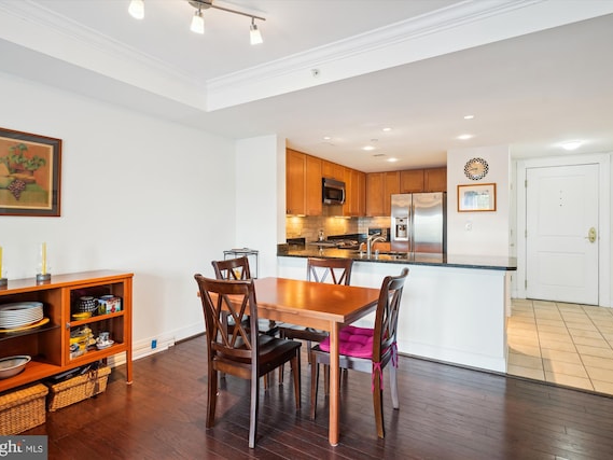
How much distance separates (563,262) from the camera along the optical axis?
5262 mm

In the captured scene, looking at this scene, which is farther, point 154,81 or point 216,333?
point 154,81

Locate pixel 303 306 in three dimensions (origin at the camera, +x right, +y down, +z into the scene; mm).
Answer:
(-18, 463, 2097)

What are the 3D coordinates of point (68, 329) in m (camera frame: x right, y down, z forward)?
(-1.60, 0.67, 2.38)

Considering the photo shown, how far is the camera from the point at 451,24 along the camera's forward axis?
6.65 feet

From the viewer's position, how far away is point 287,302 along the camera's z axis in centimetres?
220

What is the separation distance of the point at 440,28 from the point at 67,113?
2.80 metres

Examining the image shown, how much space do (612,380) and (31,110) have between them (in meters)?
4.89

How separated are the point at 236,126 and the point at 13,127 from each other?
1.83 m

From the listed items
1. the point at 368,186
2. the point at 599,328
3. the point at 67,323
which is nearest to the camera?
the point at 67,323

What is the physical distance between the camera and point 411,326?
10.9 feet

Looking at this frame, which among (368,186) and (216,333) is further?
(368,186)

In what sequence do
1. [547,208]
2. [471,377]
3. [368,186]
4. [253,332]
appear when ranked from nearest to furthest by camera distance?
[253,332]
[471,377]
[547,208]
[368,186]

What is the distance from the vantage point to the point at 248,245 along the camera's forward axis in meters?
4.25

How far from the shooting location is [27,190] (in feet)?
8.40

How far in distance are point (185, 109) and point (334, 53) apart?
4.89 feet

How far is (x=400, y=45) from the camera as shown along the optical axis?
221cm

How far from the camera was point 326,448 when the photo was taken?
192 centimetres

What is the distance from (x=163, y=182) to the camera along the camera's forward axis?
138 inches

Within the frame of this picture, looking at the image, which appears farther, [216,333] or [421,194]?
[421,194]

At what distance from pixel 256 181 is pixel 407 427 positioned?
3.01m

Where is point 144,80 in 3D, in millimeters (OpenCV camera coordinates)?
(-1250, -1162, 2727)

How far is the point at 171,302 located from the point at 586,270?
5843mm
